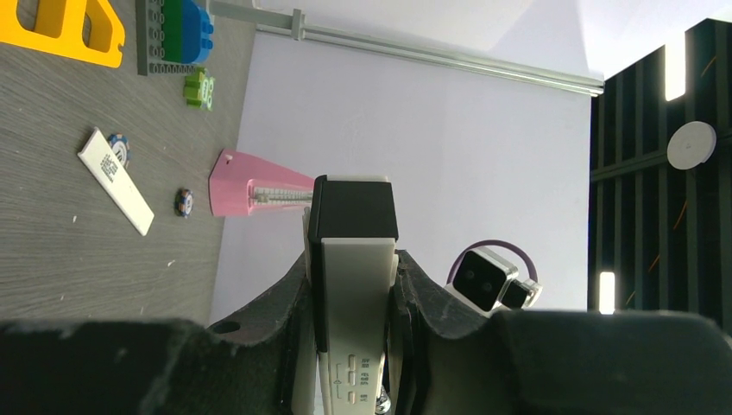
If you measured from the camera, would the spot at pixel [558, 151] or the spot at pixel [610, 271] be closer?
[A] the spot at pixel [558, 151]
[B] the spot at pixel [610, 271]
A
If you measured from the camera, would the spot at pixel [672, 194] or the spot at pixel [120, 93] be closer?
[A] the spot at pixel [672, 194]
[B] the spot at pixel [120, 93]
B
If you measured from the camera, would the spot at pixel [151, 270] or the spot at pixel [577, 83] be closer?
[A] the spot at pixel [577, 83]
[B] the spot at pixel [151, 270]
B
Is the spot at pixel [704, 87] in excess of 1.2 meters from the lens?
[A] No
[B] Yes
B
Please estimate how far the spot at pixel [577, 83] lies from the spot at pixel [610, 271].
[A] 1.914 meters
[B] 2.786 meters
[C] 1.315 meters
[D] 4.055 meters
A
